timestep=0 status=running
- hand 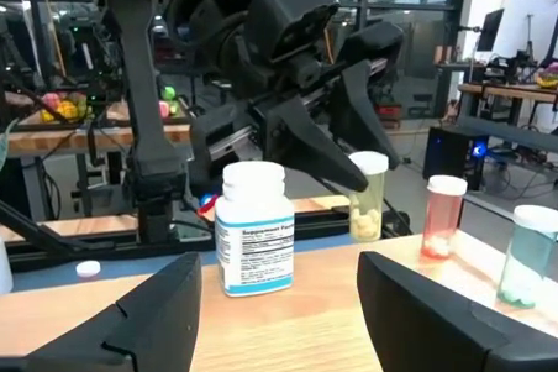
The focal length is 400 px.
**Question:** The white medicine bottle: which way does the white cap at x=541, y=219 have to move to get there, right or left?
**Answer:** Left.

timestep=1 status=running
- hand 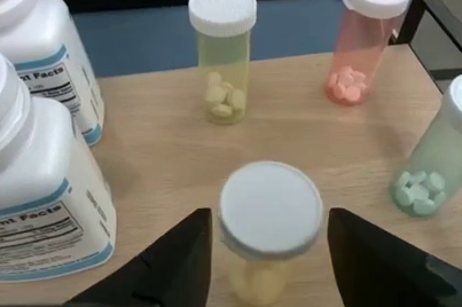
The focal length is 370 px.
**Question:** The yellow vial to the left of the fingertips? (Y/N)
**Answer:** Y.

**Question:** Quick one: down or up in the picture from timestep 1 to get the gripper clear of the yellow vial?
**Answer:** Down.

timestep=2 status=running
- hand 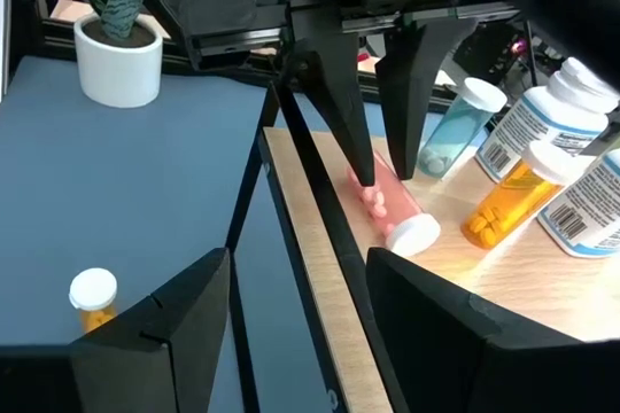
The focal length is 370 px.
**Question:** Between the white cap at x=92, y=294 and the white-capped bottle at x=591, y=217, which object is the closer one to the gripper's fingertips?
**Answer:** The white cap.

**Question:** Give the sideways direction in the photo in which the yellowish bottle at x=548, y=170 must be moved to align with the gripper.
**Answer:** Left.

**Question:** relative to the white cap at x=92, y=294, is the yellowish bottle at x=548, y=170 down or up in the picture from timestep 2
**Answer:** Up.

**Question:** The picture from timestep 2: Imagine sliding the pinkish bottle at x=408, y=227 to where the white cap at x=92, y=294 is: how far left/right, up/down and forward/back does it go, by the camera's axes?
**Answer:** Left 175 mm, down 43 mm, forward 47 mm.

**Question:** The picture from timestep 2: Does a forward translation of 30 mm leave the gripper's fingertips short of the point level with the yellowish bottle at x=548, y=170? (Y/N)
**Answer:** Y.

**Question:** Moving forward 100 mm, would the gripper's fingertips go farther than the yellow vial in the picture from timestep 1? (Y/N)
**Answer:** Y.

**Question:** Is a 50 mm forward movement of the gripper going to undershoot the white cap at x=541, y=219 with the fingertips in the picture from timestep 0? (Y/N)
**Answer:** Y.

